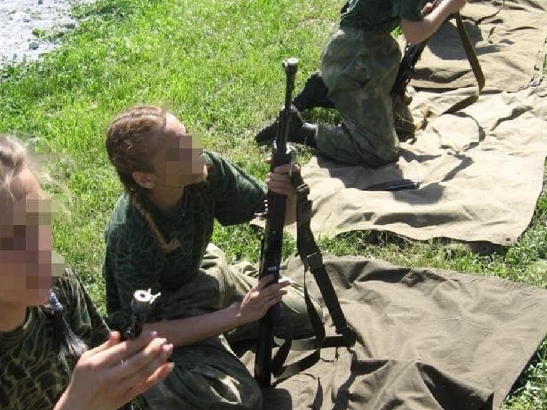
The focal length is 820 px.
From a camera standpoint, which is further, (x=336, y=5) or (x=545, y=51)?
(x=336, y=5)

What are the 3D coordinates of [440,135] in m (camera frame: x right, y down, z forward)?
(1.37, -0.57, 6.77)

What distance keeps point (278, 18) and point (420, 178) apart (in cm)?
393

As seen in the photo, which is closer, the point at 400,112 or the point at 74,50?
the point at 400,112

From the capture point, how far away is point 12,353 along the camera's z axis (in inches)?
93.3

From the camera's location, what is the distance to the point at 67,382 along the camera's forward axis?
8.75ft

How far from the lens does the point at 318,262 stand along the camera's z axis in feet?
12.8

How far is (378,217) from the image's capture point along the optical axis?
5.49 metres

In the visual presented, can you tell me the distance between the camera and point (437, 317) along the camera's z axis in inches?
175

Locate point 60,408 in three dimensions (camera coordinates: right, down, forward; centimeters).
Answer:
(-55, 53, 208)

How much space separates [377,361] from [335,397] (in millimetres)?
275

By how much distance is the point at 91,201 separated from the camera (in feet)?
19.2

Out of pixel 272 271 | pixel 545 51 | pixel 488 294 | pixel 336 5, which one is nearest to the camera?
pixel 272 271

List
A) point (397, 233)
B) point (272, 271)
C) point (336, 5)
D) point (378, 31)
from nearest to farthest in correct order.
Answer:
point (272, 271), point (397, 233), point (378, 31), point (336, 5)

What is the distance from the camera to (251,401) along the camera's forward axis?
12.4 ft

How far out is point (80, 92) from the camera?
7665 mm

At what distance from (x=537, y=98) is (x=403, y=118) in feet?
4.06

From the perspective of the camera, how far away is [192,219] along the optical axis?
3811mm

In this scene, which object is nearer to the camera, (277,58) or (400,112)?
(400,112)

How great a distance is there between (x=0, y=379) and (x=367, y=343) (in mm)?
2322

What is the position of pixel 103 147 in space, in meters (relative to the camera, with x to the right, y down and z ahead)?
(-1.39, -0.47, 6.69)

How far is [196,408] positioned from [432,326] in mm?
1394

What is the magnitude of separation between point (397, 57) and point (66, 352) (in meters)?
4.64
